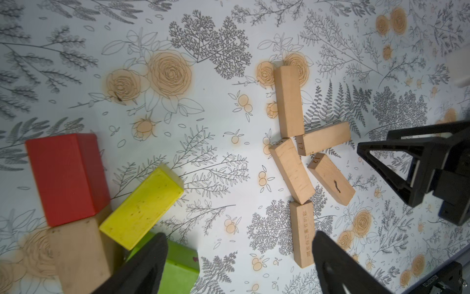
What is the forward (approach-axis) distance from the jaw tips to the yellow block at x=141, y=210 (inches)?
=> Around 1.3 in.
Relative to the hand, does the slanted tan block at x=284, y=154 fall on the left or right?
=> Right.
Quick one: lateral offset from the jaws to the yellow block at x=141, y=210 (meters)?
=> 0.076 m to the left.
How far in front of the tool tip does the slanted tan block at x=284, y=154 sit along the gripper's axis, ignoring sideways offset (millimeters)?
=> Around 102 mm.
